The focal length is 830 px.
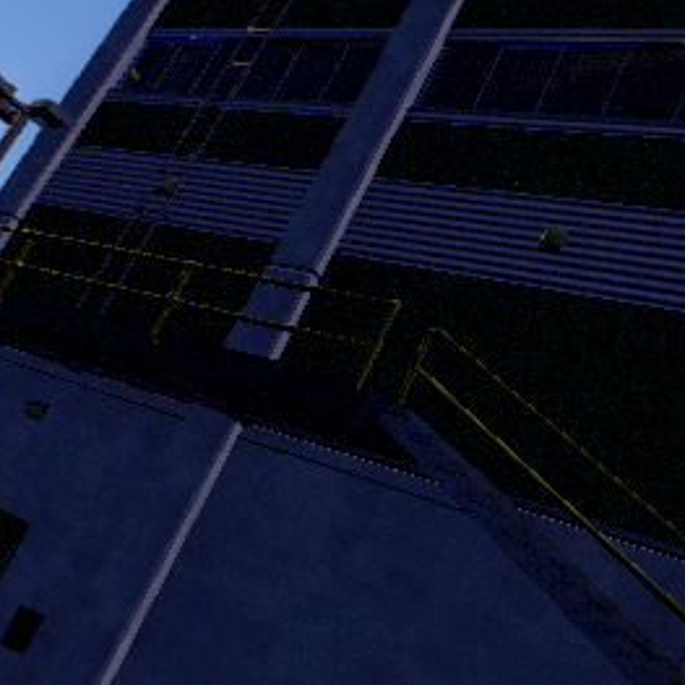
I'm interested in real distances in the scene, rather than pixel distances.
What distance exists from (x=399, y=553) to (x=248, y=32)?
11.6 meters

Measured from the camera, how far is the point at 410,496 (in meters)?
10.7

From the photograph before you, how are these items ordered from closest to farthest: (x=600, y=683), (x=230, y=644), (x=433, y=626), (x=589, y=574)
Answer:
(x=600, y=683), (x=589, y=574), (x=433, y=626), (x=230, y=644)

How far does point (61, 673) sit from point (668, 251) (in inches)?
389

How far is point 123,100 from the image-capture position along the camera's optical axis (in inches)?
744

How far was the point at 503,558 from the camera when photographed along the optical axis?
31.7 ft

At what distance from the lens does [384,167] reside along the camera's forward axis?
13917 millimetres

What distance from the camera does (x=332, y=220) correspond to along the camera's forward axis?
1363 centimetres

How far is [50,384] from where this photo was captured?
15488 millimetres

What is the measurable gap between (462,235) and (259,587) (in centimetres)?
570

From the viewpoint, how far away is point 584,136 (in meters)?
12.1

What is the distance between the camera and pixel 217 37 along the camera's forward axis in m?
18.3

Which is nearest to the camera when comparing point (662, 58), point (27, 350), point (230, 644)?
point (230, 644)

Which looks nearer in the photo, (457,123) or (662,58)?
(662,58)

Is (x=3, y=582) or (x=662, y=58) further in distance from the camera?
(x=3, y=582)

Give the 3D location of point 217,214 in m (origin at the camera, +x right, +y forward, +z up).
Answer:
(-2.06, 15.48, 2.27)

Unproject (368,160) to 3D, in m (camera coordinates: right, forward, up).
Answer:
(0.53, 13.87, 3.00)

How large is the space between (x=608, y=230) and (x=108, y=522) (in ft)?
27.9

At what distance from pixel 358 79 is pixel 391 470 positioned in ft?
26.0

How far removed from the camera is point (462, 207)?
41.4 feet

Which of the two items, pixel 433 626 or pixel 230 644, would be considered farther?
pixel 230 644

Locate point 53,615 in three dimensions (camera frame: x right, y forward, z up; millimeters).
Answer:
(-3980, 12907, -3922)

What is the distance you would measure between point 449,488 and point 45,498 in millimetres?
8714
